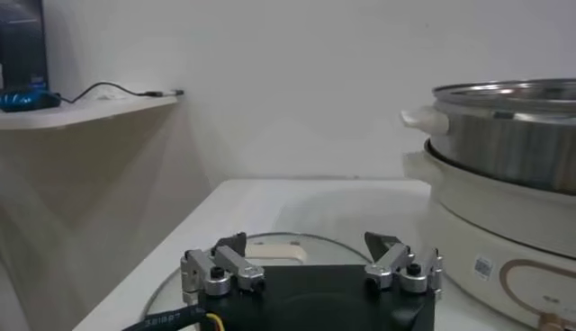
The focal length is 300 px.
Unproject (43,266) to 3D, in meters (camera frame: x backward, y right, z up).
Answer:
(-0.911, -0.770, -0.306)

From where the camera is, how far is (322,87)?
63.9 cm

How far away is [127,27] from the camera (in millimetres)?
662

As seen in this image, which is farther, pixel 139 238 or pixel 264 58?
pixel 139 238

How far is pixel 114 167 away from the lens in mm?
771

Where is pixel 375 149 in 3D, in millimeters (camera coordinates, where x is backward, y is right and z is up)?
(-663, 190, 42)

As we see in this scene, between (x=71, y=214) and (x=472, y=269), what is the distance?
0.970 m

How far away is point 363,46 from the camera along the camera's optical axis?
602 millimetres

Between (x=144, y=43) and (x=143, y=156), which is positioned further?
(x=143, y=156)

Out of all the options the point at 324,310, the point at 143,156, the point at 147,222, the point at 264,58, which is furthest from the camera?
the point at 147,222

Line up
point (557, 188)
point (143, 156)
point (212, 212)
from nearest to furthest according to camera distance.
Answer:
point (557, 188), point (212, 212), point (143, 156)

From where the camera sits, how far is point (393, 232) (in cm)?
46.7

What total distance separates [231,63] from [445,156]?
497 millimetres

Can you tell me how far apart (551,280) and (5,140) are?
1.142m

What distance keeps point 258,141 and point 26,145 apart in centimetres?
64.1

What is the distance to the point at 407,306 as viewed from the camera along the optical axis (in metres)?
0.136

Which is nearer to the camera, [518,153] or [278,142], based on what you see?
[518,153]

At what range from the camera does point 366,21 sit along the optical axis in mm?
587

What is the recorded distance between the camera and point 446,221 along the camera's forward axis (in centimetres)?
33.0

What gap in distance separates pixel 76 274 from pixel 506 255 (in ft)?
3.602

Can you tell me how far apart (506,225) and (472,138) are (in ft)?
0.277

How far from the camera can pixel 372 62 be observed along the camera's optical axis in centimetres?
60.8

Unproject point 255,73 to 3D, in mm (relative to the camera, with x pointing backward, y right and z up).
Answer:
(-650, -79, 209)
